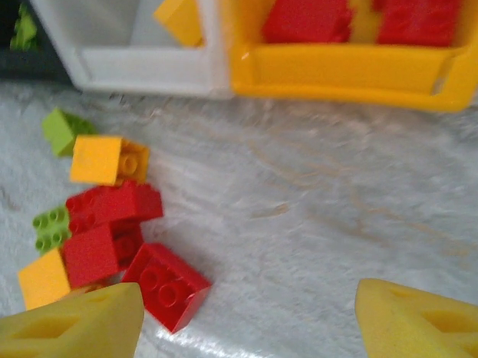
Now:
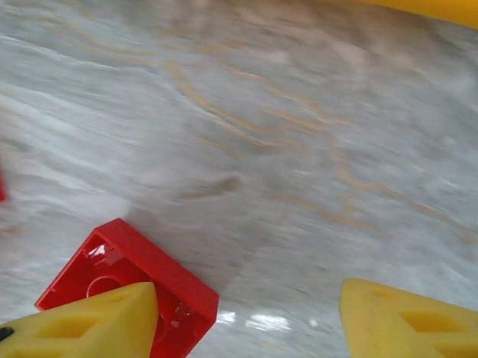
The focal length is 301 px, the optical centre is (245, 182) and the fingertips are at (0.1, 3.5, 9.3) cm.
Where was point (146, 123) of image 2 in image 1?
[236, 173]
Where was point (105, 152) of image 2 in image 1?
[213, 191]
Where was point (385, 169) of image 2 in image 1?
[387, 199]
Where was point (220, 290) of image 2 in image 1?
[274, 276]
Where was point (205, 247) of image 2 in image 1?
[266, 247]
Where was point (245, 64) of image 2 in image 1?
[291, 138]
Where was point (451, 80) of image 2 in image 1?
[433, 139]
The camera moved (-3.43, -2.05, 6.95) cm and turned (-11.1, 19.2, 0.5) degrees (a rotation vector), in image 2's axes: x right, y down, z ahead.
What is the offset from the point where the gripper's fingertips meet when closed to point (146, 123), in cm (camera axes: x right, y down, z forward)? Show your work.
In image 1: (236, 173)
Lens distortion: small
With the camera's turn undone = (236, 173) rotated by (11.1, -19.2, -0.5) degrees = (128, 111)
Parallax in x = 128 − 146 = -18 px
Pixels from centre = 128 − 245 = -117 px
Depth = (focal length × move right − pixels from centre × move ahead) ÷ parallax = (301 × (-3.43) − (-117) × 6.95) ÷ (-18) = (-1032.43 − (-813.15)) ÷ (-18) = -219.28 ÷ (-18) = 12.2 cm
Right of the camera = (x − centre x) × depth ÷ focal length = (146 − 245) × 12.2 ÷ 301 = -4.0 cm
Down from the camera = (y − centre y) × depth ÷ focal length = (123 − 182) × 12.2 ÷ 301 = -2.4 cm
Offset = (right, down, depth) − fingertips = (-4.0, -2.4, 12.2) − (0.1, 3.5, 9.3) = (-4.1, -5.9, 2.9) cm
Between the fingers? no
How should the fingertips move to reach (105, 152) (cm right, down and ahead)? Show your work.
In image 1: (213, 191)
Lens distortion: small
With the camera's turn undone = (213, 191) rotated by (11.1, -19.2, -0.5) degrees = (101, 130)
Parallax in y = 130 − 152 = -22 px
Pixels from centre = 130 − 182 = -52 px
Depth = (focal length × move down − pixels from centre × move ahead) ÷ parallax = (301 × (-2.05) − (-52) × 6.95) ÷ (-22) = (-617.05 − (-361.4)) ÷ (-22) = -255.65 ÷ (-22) = 11.6 cm
Right of the camera = (x − centre x) × depth ÷ focal length = (105 − 245) × 11.6 ÷ 301 = -5.4 cm
Down from the camera = (y − centre y) × depth ÷ focal length = (152 − 182) × 11.6 ÷ 301 = -1.2 cm
Offset = (right, down, depth) − fingertips = (-5.4, -1.2, 11.6) − (0.1, 3.5, 9.3) = (-5.5, -4.7, 2.3) cm
Between the fingers? no
